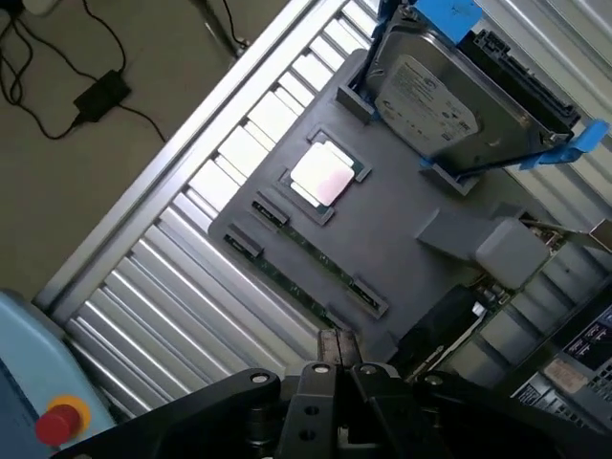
From the lens, the surface at x=581, y=345 is about 30.4 cm away.
Straight-line distance, the surface at x=581, y=345 to the surface at x=164, y=164: 38.3 cm.
As the crow flies, the surface at x=408, y=292 to the surface at x=372, y=378 is 23.2 cm.
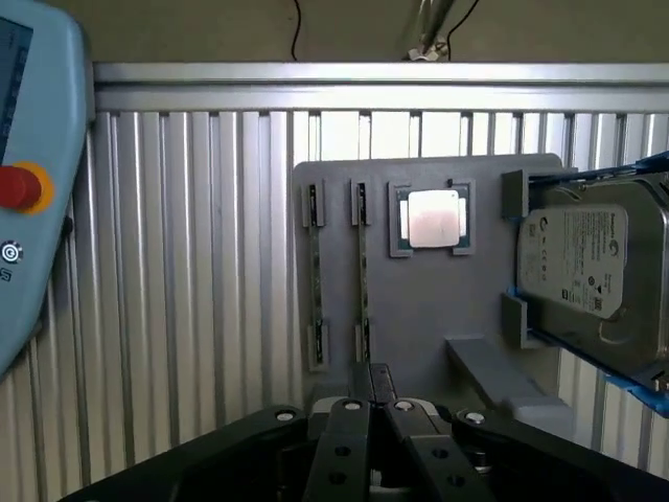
From the lens, the surface at x=610, y=479 is about 7.7 cm away.
Straight-line distance, the surface at x=349, y=436 to the surface at x=350, y=81: 28.7 cm.
As the crow flies, the surface at x=577, y=225 to the surface at x=592, y=277 is 3.2 cm.
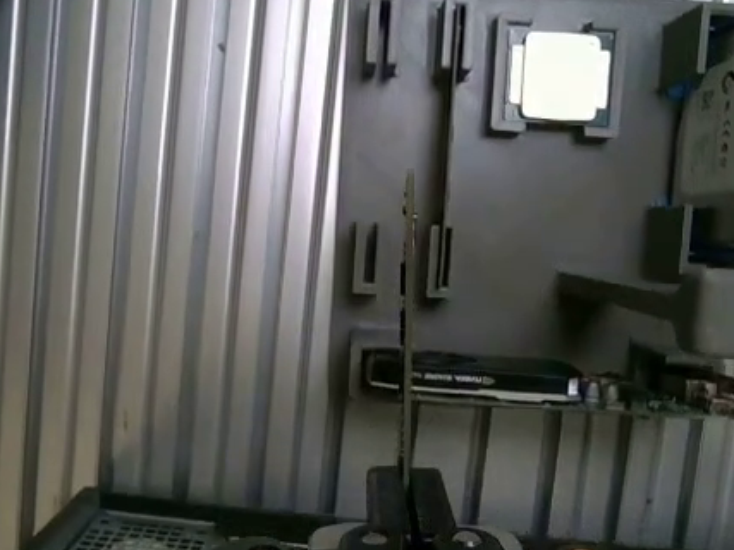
From the lens, the surface at x=48, y=129 is about 34.4 cm away.
Straight-line distance, the surface at x=571, y=0 to the surface at x=48, y=129: 27.5 cm.
As the crow flies, the surface at x=442, y=366 to the surface at x=74, y=294 is 19.5 cm.
